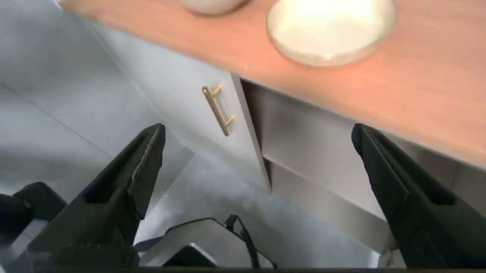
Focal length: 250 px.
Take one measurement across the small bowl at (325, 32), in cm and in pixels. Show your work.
Actual size ≈ 14.0 cm
Opposite edges: (268, 32), (389, 32)
Apparent size = 389 - 268 = 121 px
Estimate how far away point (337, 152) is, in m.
0.630
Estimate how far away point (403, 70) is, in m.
0.286
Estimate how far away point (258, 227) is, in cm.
96.2
